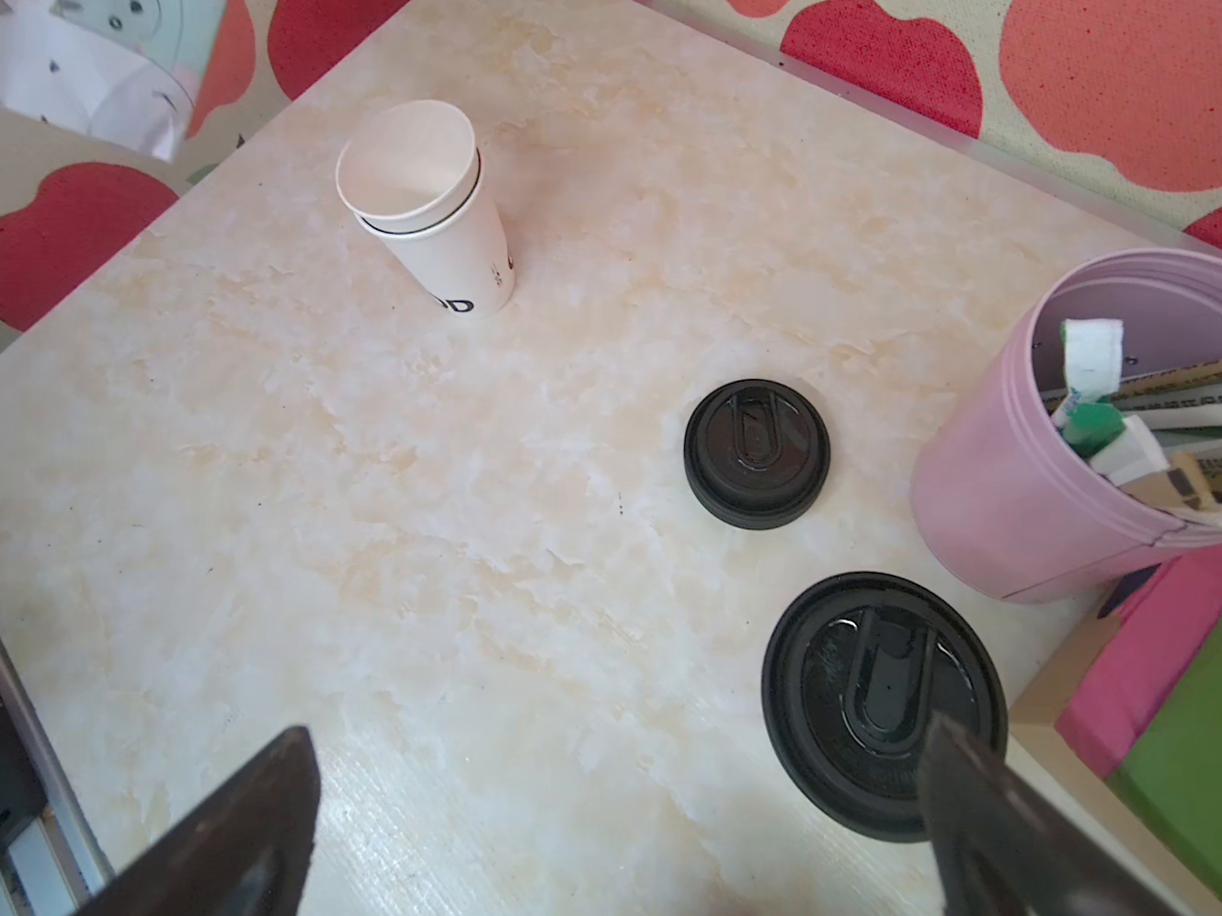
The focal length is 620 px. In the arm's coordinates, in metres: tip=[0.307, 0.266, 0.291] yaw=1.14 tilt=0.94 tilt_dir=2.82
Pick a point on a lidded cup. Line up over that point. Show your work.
Lidded cup: at (843, 672)
Spot straight below the gripper: (685, 749)
Offset right in the image ≈ 0.066 m
Offset up in the image ≈ 0.026 m
Image right, in the arm's axes = (cos(yaw), sin(yaw)) = (cos(1.14), sin(1.14)) = (0.418, 0.909)
Image up, in the arm's axes = (-sin(yaw), cos(yaw)) = (-0.909, 0.418)
Move = offset right × image right + offset up × image up = 0.066 × (0.418, 0.909) + 0.026 × (-0.909, 0.418) = (0.004, 0.071) m
Target = tip + move = (0.307, 0.266) + (0.004, 0.071) = (0.311, 0.337) m
Length of the move = √(0.004² + 0.071²) = 0.071 m
Lined up to begin with (within 0.02 m)? 0.071 ≥ 0.02, so no
